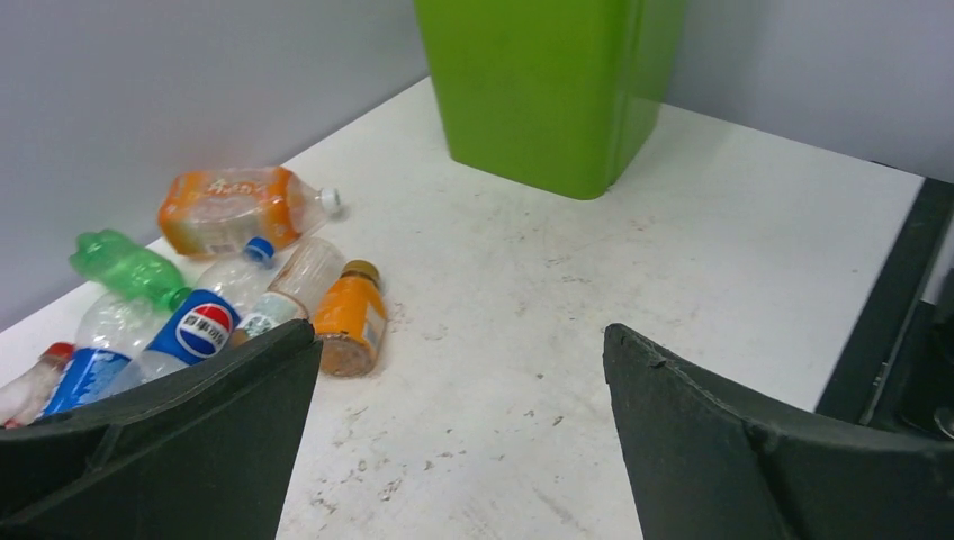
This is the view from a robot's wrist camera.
- Of two statements, 'the Pepsi bottle near (190, 340) is left of the centre' and 'the Pepsi bottle near (190, 340) is right of the centre', which is false, the second or the first?
(A) the first
(B) the second
- B
- Horizontally in the camera view, the space between the orange bottle near (349, 314) and the Pepsi bottle near (190, 340) lies on which side of the Pepsi bottle near (190, 340), left or right?
(A) left
(B) right
- B
